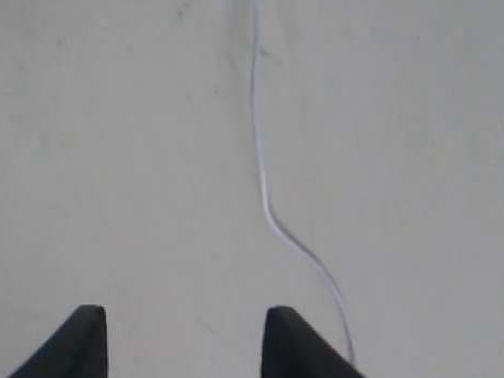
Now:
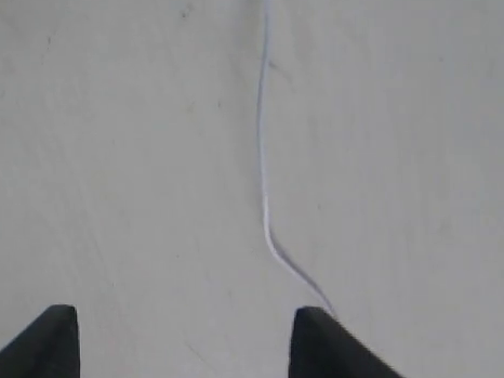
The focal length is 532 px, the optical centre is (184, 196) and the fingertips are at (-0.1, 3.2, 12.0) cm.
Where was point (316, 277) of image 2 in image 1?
[316, 250]
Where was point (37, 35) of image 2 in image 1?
[44, 35]
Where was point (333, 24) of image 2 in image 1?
[318, 13]
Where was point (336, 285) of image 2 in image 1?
[336, 259]
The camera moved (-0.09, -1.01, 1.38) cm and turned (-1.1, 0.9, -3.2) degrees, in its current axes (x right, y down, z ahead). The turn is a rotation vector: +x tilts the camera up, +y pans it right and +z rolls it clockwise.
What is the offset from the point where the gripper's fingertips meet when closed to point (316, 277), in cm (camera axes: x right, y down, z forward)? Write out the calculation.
Match in image 1: (316, 250)
Lens distortion: small
Without the rotation = (316, 250) rotated by (1.1, -0.9, 3.2) degrees = (304, 247)
Disparity in y = 247 - 277 = -30 px
Pixels from centre = 247 - 196 = 51 px
Depth = (focal length * move down - pixels from centre * move ahead) / disparity = (532 * (-1.01) - 51 * 1.38) / (-30) = (-537.32 - 70.38) / (-30) = -607.7 / (-30) = 20.3 cm
Right of the camera = (x - centre x) * depth / focal length = (316 - 184) * 20.3 / 532 = 5.0 cm
Down from the camera = (y - centre y) * depth / focal length = (277 - 196) * 20.3 / 532 = 3.1 cm
From the fingertips = (right, down, depth) - fingertips = (5.0, 3.1, 20.3) - (-0.1, 3.2, 12.0) = (5.1, -0.1, 8.3) cm
Is that point where the fingertips would close? no
